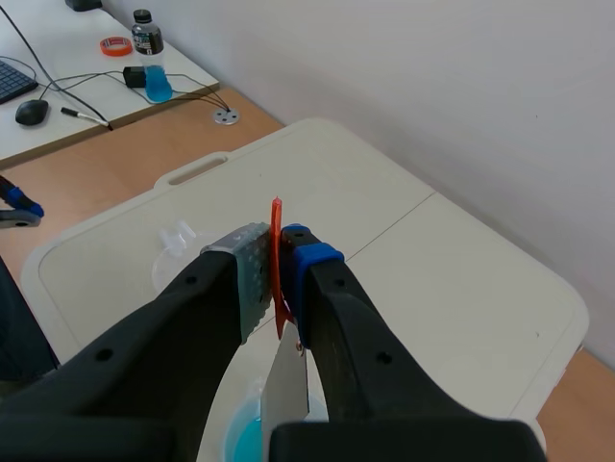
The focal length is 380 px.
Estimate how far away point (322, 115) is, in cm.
91.7
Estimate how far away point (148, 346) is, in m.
0.067
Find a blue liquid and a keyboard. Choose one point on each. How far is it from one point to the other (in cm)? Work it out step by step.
Blue liquid: at (159, 91), depth ≈ 103.8 cm
Keyboard: at (15, 84), depth ≈ 100.1 cm
Gap across the image ≈ 37.4 cm
Depth gap = 103.8 - 100.1 = 3.7 cm
Straight-line distance = sqrt(gap across the image^2 + depth gap^2) = sqrt(37.4^2 + 3.7^2) = 37.6 cm
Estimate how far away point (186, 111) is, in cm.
104.3
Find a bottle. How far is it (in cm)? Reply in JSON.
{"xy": [146, 33], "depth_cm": 90.5}
